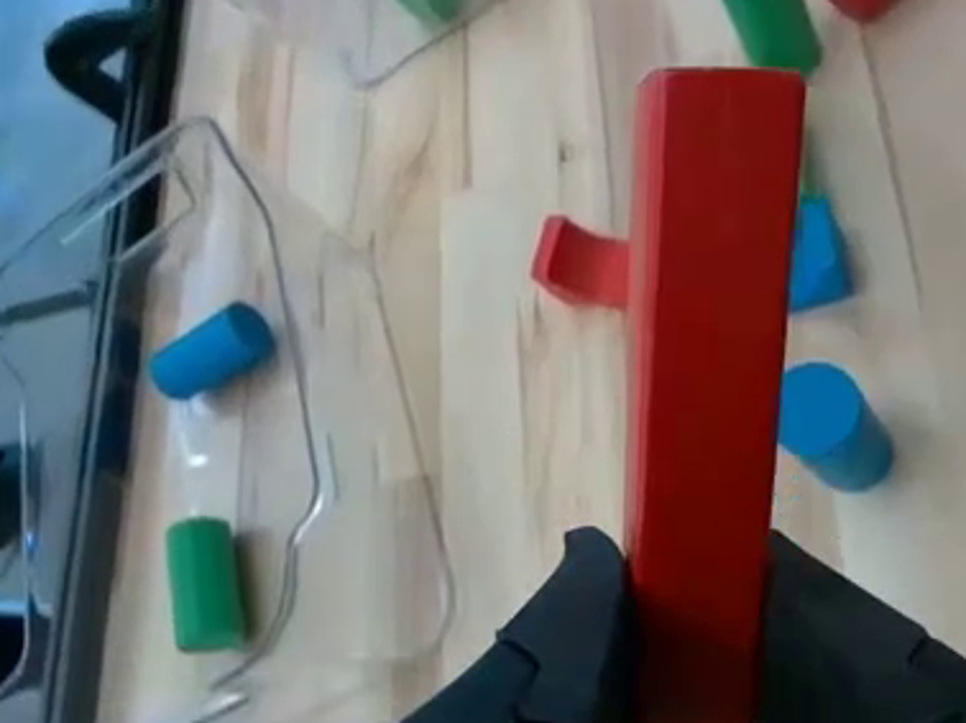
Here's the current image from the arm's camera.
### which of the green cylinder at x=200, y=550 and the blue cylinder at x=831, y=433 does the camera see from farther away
green cylinder

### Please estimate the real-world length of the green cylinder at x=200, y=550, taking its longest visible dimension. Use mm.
65

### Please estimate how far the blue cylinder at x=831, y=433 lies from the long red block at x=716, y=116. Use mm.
185

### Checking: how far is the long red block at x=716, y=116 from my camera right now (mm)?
78

